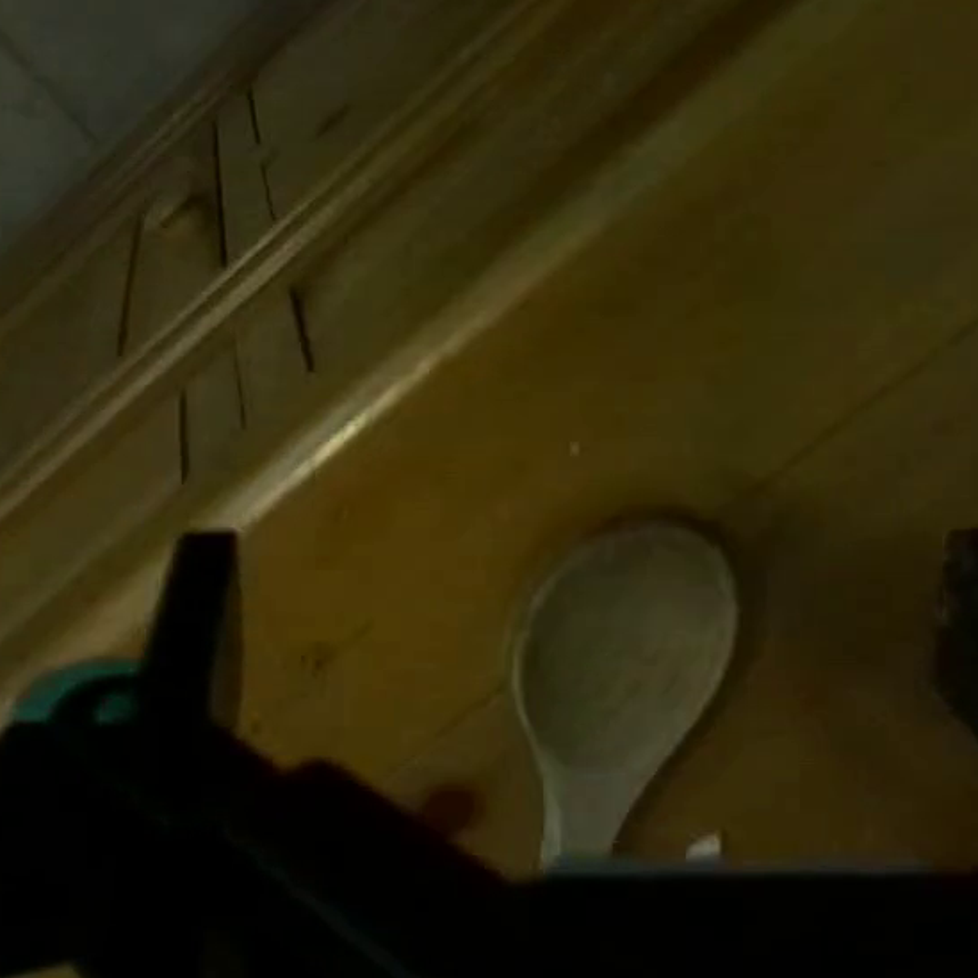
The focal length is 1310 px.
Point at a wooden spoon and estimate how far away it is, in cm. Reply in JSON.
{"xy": [622, 642], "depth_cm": 31.9}
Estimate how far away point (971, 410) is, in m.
0.31
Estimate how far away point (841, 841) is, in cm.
37.2
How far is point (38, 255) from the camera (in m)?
1.02
